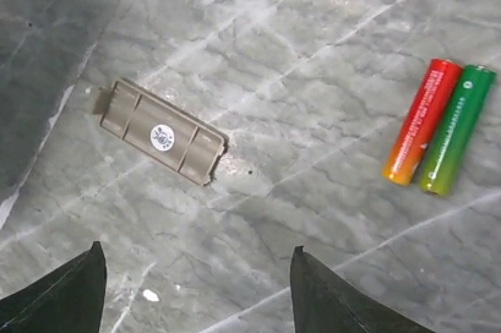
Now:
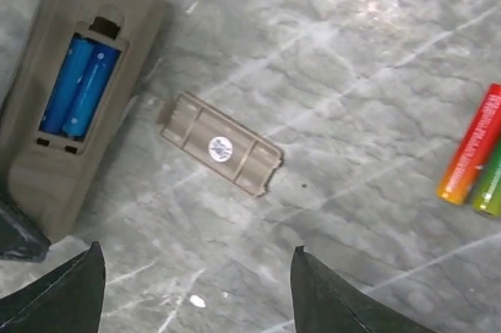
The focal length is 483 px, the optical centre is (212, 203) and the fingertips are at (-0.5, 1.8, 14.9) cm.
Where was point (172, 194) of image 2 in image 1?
[116, 186]
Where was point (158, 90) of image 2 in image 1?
[95, 78]
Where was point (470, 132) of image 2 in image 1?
[414, 110]
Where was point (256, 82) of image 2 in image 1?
[195, 66]
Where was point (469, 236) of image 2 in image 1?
[417, 216]
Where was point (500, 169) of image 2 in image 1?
[444, 147]
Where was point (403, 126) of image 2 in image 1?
[347, 106]
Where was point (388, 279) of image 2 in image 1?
[340, 264]
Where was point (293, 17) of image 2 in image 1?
out of view
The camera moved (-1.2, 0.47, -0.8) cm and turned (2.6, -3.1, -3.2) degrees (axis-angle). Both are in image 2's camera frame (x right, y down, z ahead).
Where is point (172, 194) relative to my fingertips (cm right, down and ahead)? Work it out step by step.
Match in image 1: (116, 186)
Lens distortion: small
With the camera's turn undone = (116, 186) rotated by (-2.6, 3.1, 3.2) degrees = (143, 203)
Shift in x = 143 - 172 = -29 px
Pixels from centre = 143 - 212 = -69 px
Depth = (focal length · move right - pixels from centre · move ahead) / shift = (483 · (-1.2) - (-69) · (-0.8)) / (-29) = (-579.6 - 55.2) / (-29) = -634.8 / (-29) = 21.9 cm
Right of the camera = (x - centre x) · depth / focal length = (172 - 212) · 21.9 / 483 = -1.8 cm
Down from the camera = (y - centre y) · depth / focal length = (194 - 203) · 21.9 / 483 = -0.4 cm
Offset = (right, down, depth) - fingertips = (-1.8, -0.4, 21.9) - (-0.5, 1.8, 14.9) = (-1.3, -2.2, 7.0) cm
Between the fingers? no
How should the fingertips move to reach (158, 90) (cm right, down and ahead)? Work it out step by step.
Match in image 1: (95, 78)
Lens distortion: small
With the camera's turn undone = (95, 78) rotated by (-2.6, 3.1, 3.2) degrees = (130, 97)
Shift in x = 130 - 158 = -28 px
Pixels from centre = 130 - 212 = -82 px
Depth = (focal length · move right - pixels from centre · move ahead) / shift = (483 · (-1.2) - (-82) · (-0.8)) / (-28) = (-579.6 - 65.6) / (-28) = -645.2 / (-28) = 23.0 cm
Right of the camera = (x - centre x) · depth / focal length = (158 - 212) · 23.0 / 483 = -2.6 cm
Down from the camera = (y - centre y) · depth / focal length = (90 - 203) · 23.0 / 483 = -5.4 cm
Offset = (right, down, depth) - fingertips = (-2.6, -5.4, 23.0) - (-0.5, 1.8, 14.9) = (-2.1, -7.2, 8.1) cm
Between the fingers? no
